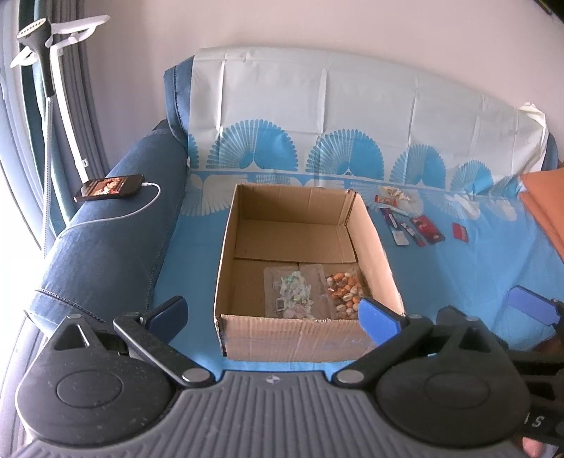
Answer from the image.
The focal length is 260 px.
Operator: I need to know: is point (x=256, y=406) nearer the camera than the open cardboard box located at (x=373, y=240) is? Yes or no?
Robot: yes
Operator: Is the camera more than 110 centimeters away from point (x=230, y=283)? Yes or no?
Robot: no
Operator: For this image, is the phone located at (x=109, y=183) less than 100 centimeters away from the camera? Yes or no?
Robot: yes
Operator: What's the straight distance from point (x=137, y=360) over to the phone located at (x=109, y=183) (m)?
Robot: 0.556 meters
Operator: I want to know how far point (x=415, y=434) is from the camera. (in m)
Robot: 0.036 meters
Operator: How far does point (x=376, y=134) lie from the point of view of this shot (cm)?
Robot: 77.0 centimeters
